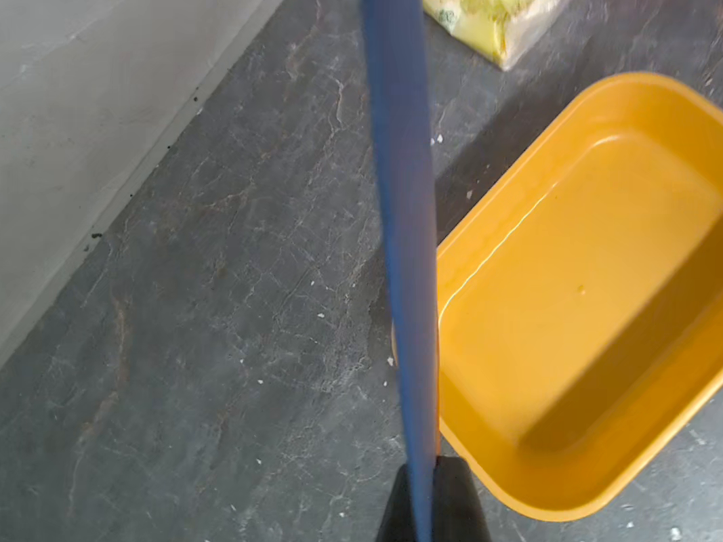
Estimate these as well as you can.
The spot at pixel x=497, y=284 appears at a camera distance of 33 centimeters.
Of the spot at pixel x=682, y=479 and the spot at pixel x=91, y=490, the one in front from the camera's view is the spot at pixel x=682, y=479.
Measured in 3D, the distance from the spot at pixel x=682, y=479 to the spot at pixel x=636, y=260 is 14 centimeters.
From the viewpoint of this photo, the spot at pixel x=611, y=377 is 29 centimeters away.
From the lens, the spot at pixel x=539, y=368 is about 31 centimeters away.
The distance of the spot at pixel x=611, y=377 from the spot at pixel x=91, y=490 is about 45 centimeters.
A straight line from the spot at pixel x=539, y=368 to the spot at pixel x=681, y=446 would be 10 centimeters long.
